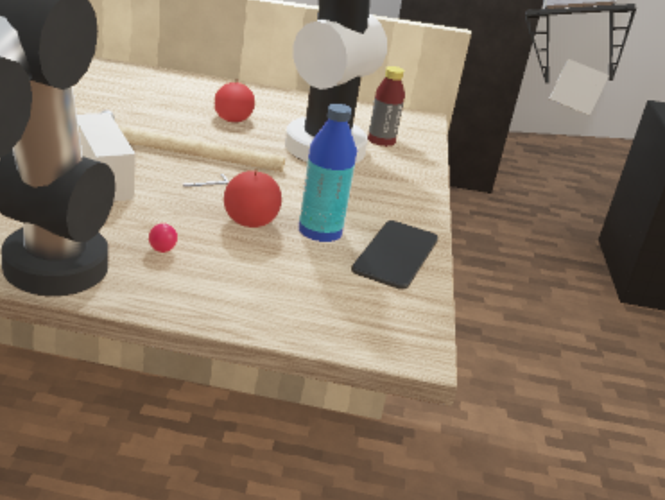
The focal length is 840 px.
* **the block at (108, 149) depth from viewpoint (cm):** 114
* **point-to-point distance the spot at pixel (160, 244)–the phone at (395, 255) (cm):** 31
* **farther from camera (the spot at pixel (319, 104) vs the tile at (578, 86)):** spot at pixel (319, 104)
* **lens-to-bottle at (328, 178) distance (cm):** 110
